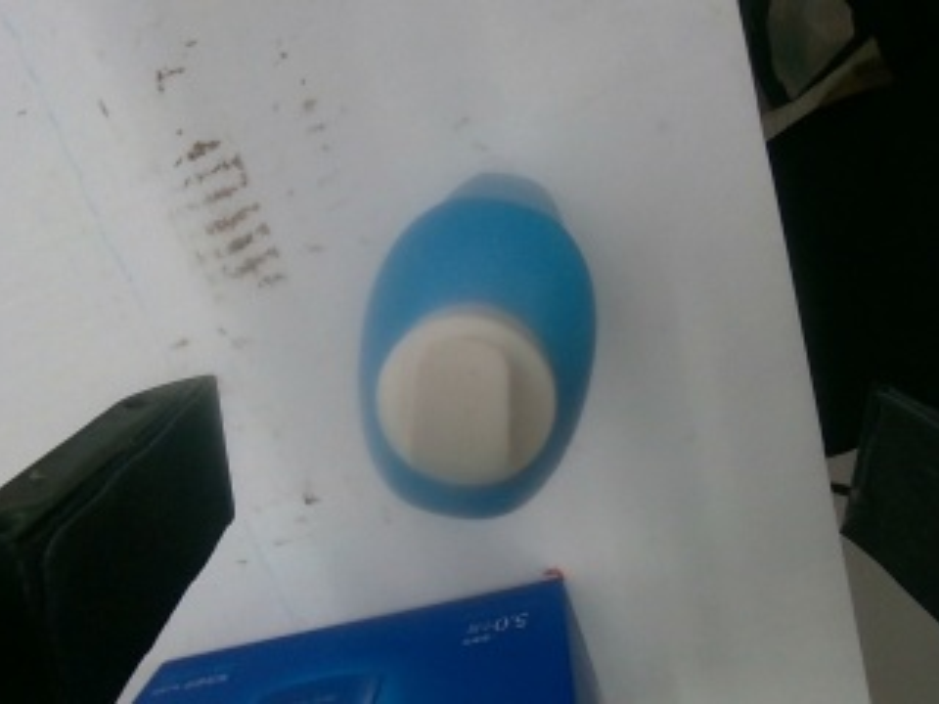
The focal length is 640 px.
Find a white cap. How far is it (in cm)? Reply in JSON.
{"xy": [468, 388], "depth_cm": 10.5}
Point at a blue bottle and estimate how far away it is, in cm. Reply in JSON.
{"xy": [479, 315], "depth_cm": 11.3}
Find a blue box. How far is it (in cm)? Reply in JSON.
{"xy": [485, 649], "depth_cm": 30.3}
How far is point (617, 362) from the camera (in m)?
0.304
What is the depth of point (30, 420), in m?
0.336
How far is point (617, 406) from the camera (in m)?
0.310
